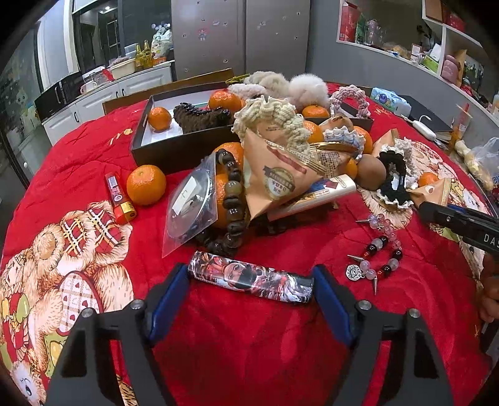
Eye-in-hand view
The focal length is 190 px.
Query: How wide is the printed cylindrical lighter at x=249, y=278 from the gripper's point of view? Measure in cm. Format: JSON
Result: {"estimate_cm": 1.7}
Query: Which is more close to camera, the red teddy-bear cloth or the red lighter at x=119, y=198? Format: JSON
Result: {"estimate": "red teddy-bear cloth"}
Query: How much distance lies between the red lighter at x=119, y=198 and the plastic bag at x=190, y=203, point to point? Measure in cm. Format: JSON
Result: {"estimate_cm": 8.3}
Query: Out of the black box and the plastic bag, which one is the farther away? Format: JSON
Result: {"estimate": "black box"}
